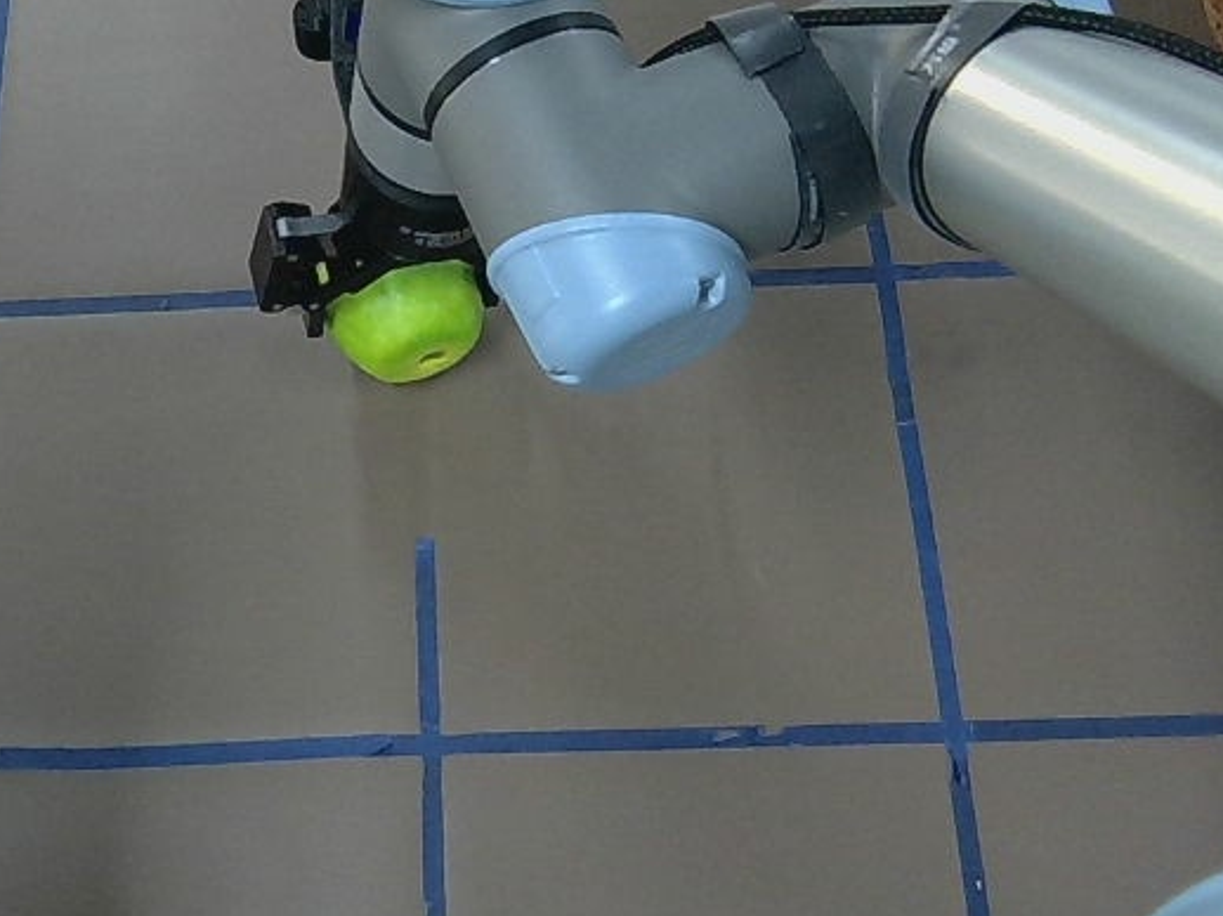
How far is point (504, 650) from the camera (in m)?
0.80
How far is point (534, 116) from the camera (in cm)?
53.5
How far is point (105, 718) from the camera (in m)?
0.80
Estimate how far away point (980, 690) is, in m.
0.79
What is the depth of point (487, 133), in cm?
54.3
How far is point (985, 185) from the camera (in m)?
0.48
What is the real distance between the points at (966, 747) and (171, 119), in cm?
53.2
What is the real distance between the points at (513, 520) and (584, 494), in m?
0.04
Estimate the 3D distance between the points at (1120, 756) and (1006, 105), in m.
0.42
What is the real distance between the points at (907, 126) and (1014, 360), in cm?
38.3
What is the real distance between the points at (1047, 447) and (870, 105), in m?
0.37
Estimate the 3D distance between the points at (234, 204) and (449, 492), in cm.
20.4
